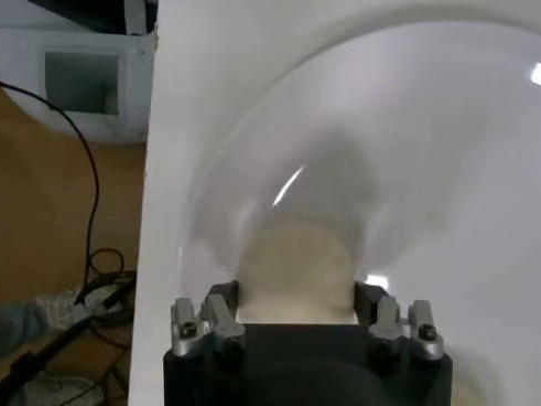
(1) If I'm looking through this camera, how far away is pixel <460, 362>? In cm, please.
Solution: about 23.6 centimeters
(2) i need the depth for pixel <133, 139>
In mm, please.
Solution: about 860 millimeters
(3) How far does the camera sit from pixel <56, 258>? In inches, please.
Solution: about 43.0 inches
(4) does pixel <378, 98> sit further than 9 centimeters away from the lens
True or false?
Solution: true
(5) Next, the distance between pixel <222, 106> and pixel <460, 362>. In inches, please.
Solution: about 9.3 inches
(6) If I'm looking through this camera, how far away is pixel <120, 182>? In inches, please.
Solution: about 40.9 inches
